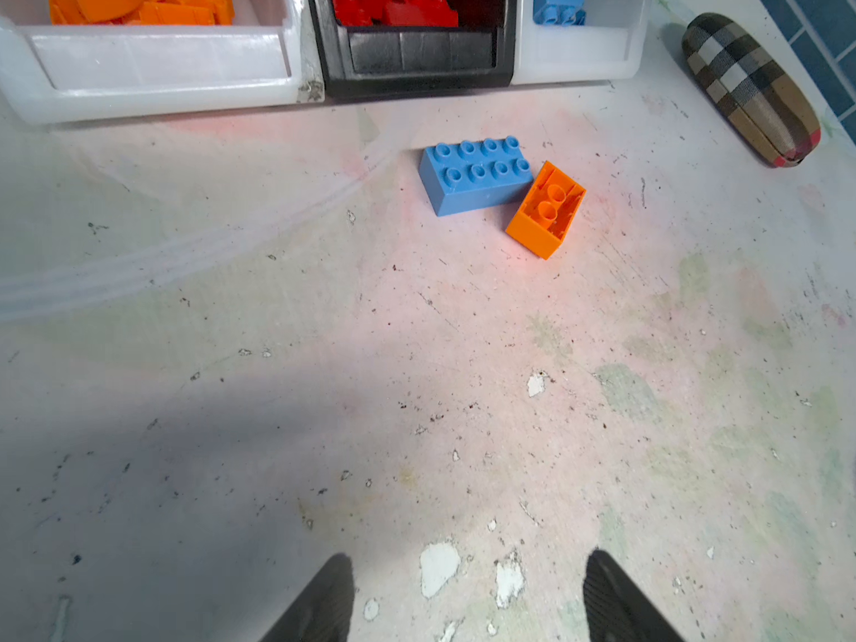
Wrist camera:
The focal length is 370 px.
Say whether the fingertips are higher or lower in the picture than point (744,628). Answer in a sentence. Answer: In the picture, the fingertips appear higher than point (744,628).
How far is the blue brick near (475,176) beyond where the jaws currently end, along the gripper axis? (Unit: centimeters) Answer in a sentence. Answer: In the pointing direction, the distance still to close between the jaws and the blue brick near (475,176) is 17.1 centimeters.
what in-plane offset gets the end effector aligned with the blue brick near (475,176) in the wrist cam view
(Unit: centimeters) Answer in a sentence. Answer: Aiming the tool tip at the blue brick near (475,176) without moving forward requires 0.4 centimeters right and 7.2 centimeters up.
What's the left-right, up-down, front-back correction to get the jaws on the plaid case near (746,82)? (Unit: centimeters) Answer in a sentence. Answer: In gripper coordinates, the offset from the fingertips to the plaid case is 25.5 centimeters right, 13.4 centimeters up and 34.6 centimeters forward.
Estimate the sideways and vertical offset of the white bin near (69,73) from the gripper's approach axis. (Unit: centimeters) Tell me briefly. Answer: Go 15.7 centimeters left and 11.1 centimeters up.
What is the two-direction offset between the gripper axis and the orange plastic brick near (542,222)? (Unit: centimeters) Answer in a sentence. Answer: In the wrist camera view, aligning the jaws with the orange plastic brick near (542,222) takes a move of 4.5 centimeters right and 4.7 centimeters up.
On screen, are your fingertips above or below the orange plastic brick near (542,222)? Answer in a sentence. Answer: The fingertips appear below the orange plastic brick near (542,222) in the picture.
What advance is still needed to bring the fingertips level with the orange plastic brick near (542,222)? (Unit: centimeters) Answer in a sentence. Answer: To be level with the orange plastic brick near (542,222), the gripper must still advance 17.2 centimeters.
